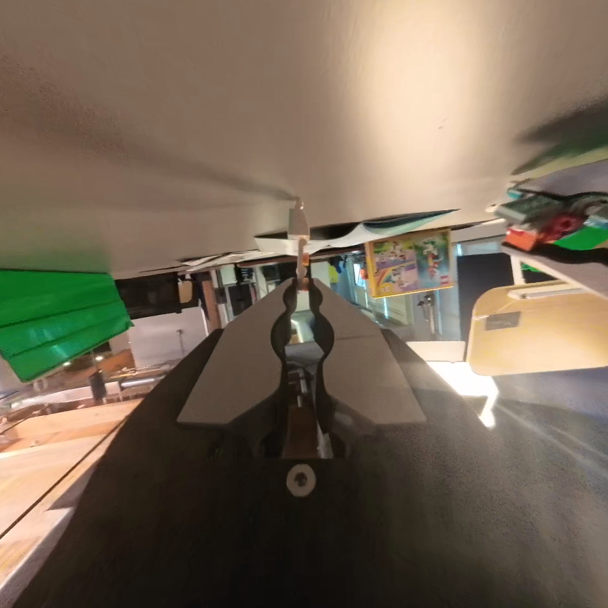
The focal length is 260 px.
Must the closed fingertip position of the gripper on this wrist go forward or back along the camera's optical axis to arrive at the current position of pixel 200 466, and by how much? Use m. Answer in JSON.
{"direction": "back", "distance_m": 0.099}

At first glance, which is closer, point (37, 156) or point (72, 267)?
point (37, 156)

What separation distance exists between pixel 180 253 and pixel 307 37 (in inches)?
12.93

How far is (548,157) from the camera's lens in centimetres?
14.8

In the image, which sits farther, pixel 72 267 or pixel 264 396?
pixel 72 267

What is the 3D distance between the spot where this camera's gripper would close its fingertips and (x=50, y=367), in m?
0.28

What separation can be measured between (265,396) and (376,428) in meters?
0.03

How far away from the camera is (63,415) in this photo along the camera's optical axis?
16.398 feet

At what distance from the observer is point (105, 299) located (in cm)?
40.5

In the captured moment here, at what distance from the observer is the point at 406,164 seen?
123mm

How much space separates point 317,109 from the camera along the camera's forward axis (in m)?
0.07

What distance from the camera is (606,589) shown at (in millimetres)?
1787

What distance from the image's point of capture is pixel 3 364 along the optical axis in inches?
191.19

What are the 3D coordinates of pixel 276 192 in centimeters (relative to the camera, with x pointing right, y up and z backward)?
(-1.5, 5.9, -13.4)

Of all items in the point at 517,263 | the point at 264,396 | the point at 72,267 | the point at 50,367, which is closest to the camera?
the point at 264,396

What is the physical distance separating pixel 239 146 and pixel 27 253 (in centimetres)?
21.7

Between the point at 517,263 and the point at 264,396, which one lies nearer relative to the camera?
the point at 264,396

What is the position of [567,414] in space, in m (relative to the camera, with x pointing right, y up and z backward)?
(2.507, -1.048, -2.429)

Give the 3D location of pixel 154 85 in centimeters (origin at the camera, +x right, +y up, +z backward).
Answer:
(-3.1, 4.5, -5.2)

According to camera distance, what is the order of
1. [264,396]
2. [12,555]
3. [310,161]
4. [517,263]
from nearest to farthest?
[264,396]
[310,161]
[517,263]
[12,555]

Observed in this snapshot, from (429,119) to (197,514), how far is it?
0.394 feet

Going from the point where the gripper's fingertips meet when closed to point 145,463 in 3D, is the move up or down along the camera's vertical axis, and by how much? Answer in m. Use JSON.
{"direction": "down", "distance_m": 0.049}

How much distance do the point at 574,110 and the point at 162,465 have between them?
170 mm

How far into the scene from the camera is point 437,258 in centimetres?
60.6

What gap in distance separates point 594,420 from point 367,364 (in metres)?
3.45

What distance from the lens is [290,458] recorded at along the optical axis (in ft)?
12.12

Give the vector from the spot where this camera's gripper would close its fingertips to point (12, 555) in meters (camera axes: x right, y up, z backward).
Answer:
(-2.858, -2.480, -2.351)
